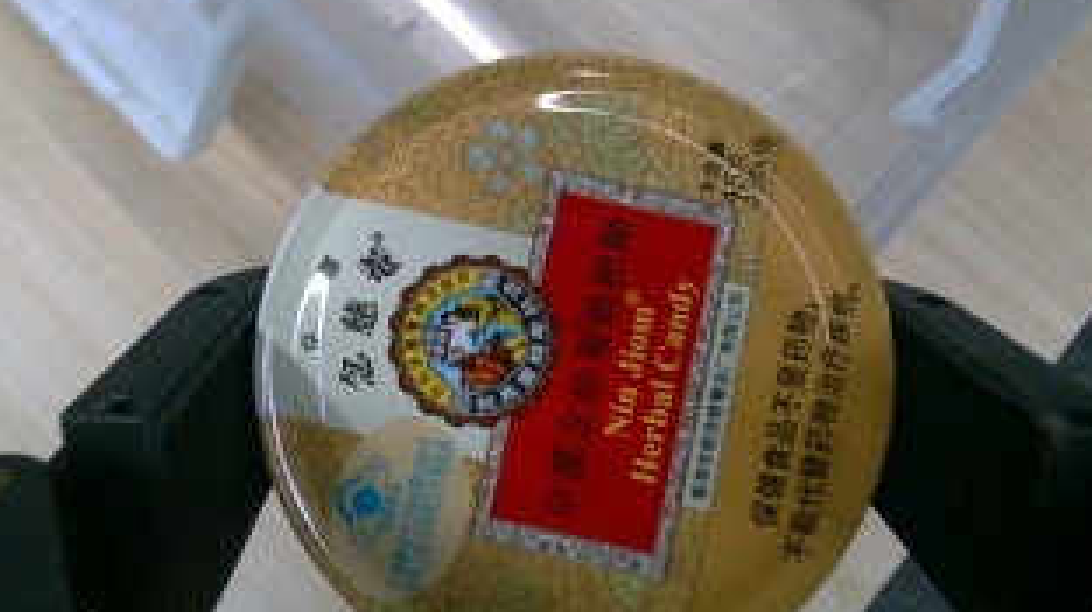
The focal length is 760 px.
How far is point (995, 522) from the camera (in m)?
0.069
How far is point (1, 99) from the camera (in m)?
0.242
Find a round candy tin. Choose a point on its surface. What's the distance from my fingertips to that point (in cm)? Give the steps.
Where the fingertips would meet: pixel (541, 299), depth ≈ 11.2 cm
Round candy tin: pixel (579, 372), depth ≈ 8.0 cm
Ahead = object depth - fingertip depth = 8.0 - 11.2 = -3.2 cm
Right of the fingertips ≈ 0.1 cm
Down from the fingertips ≈ 0.6 cm
Straight-line distance = sqrt(ahead^2 + right^2 + down^2) = sqrt((-3.2)^2 + 0.1^2 + 0.6^2) = 3.3 cm
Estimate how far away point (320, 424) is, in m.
0.080
